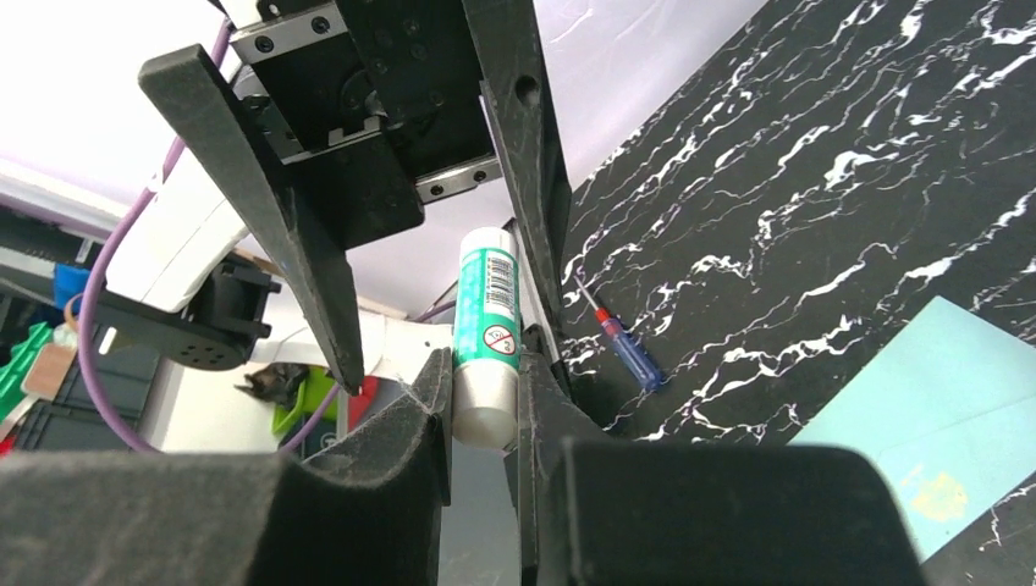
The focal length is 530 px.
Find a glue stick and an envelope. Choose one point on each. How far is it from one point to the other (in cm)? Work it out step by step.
Glue stick: pixel (486, 344), depth ≈ 13.8 cm
Envelope: pixel (933, 412), depth ≈ 35.7 cm
Offset across the image ≈ 29.9 cm
Depth offset = 35.7 - 13.8 = 21.9 cm
Distance = √(offset across the image² + depth offset²) = √(29.9² + 21.9²) = 37.1 cm
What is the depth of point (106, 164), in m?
0.638
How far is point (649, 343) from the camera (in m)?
0.563
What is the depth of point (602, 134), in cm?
73.6
